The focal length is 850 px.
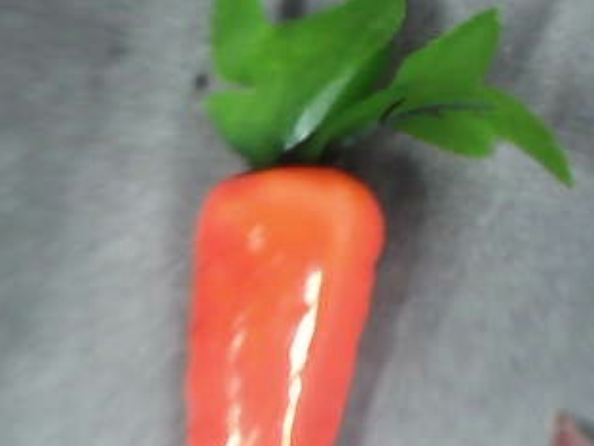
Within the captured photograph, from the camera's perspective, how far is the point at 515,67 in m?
0.211

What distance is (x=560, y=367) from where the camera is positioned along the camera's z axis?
0.664 ft

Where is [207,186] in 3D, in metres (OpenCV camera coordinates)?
(-0.023, -0.009, 0.218)

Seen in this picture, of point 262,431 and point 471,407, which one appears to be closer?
point 262,431

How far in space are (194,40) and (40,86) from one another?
0.043 metres

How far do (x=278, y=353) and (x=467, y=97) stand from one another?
0.221 feet

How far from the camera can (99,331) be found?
0.713 ft

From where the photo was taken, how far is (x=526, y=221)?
0.207 m

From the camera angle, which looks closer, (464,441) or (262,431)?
(262,431)

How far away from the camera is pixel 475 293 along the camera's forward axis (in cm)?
20.7

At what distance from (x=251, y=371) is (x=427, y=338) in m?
0.050

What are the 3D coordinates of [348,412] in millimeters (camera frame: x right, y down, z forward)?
(13, 46, 208)

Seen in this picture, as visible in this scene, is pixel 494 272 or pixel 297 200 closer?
pixel 297 200

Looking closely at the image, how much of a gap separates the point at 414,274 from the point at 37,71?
11.2 cm

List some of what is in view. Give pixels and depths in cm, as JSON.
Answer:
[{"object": "carrot", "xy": [272, 327], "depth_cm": 17.9}]

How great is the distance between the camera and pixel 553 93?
0.209 meters

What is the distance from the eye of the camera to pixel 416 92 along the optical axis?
18.3cm

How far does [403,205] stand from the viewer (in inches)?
8.32
